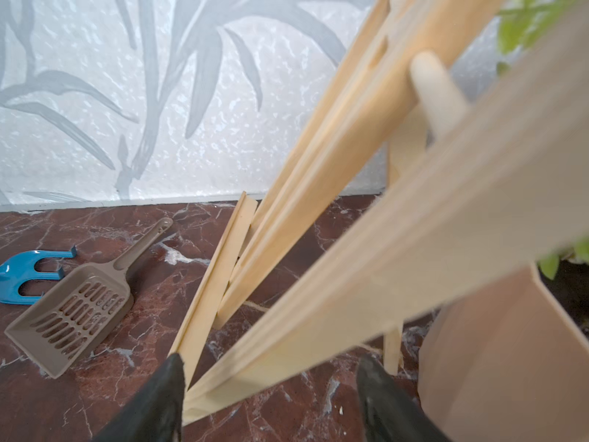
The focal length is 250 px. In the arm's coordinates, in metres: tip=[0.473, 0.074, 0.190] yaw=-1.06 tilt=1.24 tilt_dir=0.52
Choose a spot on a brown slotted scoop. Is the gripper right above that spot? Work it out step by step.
Brown slotted scoop: pixel (63, 326)
Spot straight below the gripper: (273, 432)
Gap right in the image ≈ -0.234 m
Gap up in the image ≈ 0.084 m
Image right, in the arm's axes = (cos(yaw), sin(yaw)) = (cos(-1.06), sin(-1.06)) = (0.489, -0.872)
Image up, in the arm's axes = (-sin(yaw), cos(yaw)) = (0.872, 0.489)
Move = gap right · image right + gap up · image up = -0.234 · (0.489, -0.872) + 0.084 · (0.872, 0.489) = (-0.041, 0.245) m
Goal = tip + move = (0.473, 0.074) + (-0.041, 0.245) = (0.432, 0.319) m
Distance to move = √((-0.041)² + 0.245²) = 0.248 m
Lined up (within 0.02 m)? 0.248 ≥ 0.02, so no
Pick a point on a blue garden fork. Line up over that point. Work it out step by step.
Blue garden fork: pixel (7, 277)
Spot straight below the gripper: (273, 432)
Gap right in the image ≈ -0.335 m
Gap up in the image ≈ 0.138 m
Image right, in the arm's axes = (cos(yaw), sin(yaw)) = (cos(-1.06), sin(-1.06)) = (0.489, -0.872)
Image up, in the arm's axes = (-sin(yaw), cos(yaw)) = (0.872, 0.489)
Move = gap right · image right + gap up · image up = -0.335 · (0.489, -0.872) + 0.138 · (0.872, 0.489) = (-0.043, 0.360) m
Goal = tip + move = (0.473, 0.074) + (-0.043, 0.360) = (0.430, 0.434) m
Distance to move = √((-0.043)² + 0.360²) = 0.363 m
Lined up already (within 0.02 m)? 0.363 ≥ 0.02, so no
